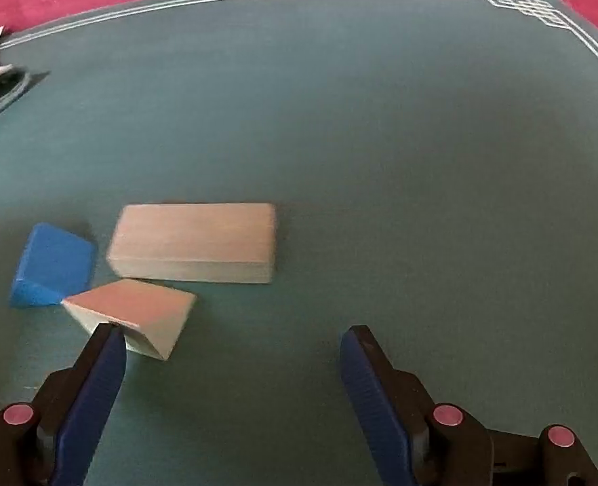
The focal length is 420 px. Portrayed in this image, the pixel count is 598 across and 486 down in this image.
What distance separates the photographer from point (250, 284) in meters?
0.149

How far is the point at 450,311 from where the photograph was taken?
5.47 inches

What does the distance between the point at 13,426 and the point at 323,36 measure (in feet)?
0.939

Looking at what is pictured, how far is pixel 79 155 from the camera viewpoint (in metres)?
0.201

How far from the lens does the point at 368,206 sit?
17.0 cm

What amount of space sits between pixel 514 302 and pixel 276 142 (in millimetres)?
129

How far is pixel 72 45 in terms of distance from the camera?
11.94 inches

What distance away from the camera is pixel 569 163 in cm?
18.3

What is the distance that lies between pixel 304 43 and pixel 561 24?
0.848 feet

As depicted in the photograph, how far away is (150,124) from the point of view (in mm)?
214

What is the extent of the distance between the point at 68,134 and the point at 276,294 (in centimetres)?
16.6

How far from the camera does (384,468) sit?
0.078 metres

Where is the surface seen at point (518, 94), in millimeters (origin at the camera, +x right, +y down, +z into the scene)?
(139, -87, 221)

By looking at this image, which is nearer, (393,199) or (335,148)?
(393,199)

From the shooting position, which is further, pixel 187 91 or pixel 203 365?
pixel 187 91

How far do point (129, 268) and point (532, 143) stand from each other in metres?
0.203

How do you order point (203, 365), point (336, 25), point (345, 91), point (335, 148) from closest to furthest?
point (203, 365), point (335, 148), point (345, 91), point (336, 25)

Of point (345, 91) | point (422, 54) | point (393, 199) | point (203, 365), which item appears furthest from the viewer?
point (422, 54)

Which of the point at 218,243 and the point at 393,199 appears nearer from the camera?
the point at 218,243

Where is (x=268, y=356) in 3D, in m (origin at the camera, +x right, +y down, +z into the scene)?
(-0.009, 0.037, 0.131)

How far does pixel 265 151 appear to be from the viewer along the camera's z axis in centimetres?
19.4

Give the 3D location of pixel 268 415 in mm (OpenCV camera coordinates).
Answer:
(-8, 52, 119)

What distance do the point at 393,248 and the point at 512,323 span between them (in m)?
0.054
